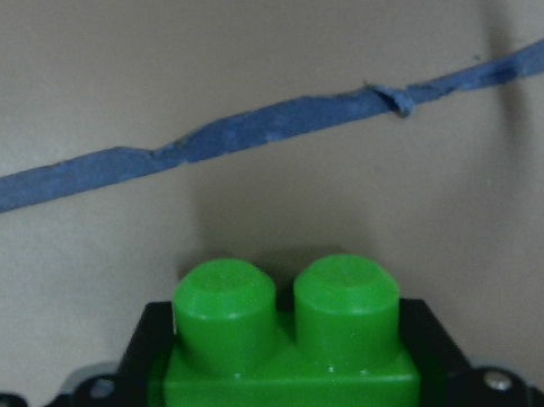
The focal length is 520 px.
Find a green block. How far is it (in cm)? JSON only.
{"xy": [334, 353], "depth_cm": 12.4}
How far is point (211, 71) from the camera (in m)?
0.141
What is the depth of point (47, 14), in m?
0.139
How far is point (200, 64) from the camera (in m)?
0.140
